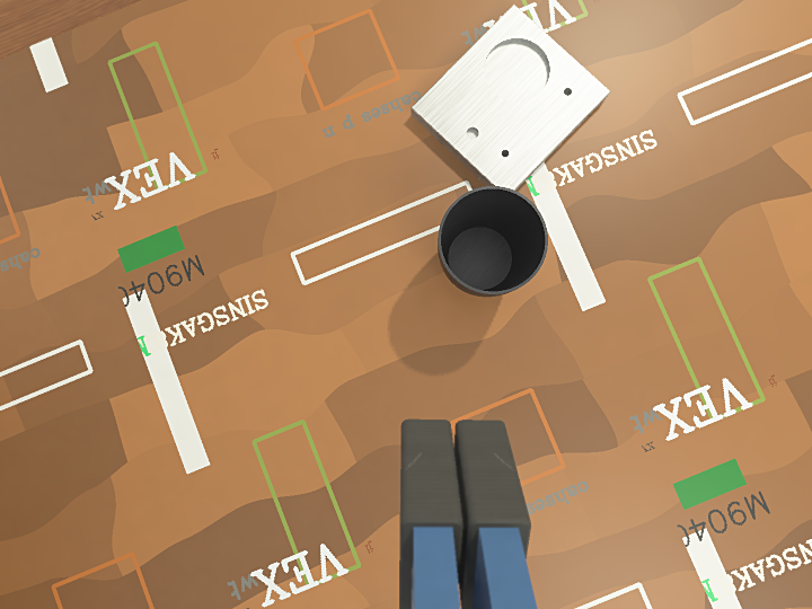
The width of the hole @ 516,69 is 4 centimeters.
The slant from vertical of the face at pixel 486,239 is 90°.
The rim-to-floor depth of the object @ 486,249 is 5 centimeters.
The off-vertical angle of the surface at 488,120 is 90°.
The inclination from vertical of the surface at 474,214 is 9°.
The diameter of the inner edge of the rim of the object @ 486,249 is 5 centimeters.
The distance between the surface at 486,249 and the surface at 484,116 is 7 centimeters.
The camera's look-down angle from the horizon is 86°.
